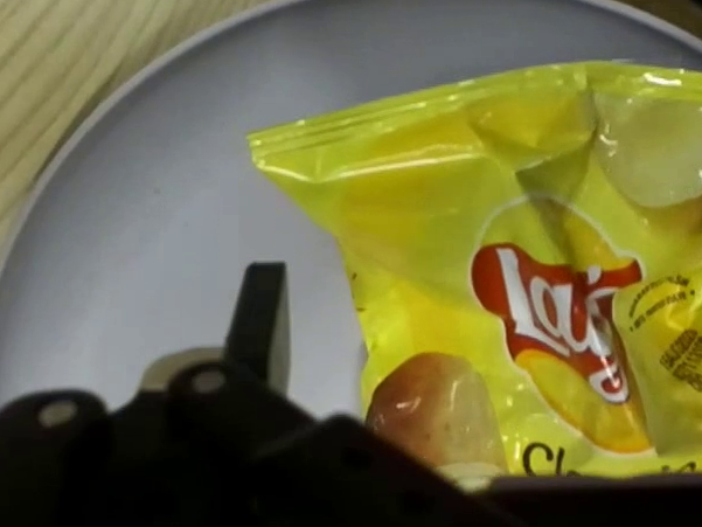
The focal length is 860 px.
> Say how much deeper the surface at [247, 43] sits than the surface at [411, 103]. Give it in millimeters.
53
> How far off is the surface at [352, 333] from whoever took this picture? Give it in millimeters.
245
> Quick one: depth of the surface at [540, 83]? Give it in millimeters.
174
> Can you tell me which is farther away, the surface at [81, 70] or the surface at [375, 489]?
surface at [81, 70]
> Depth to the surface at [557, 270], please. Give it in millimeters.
191
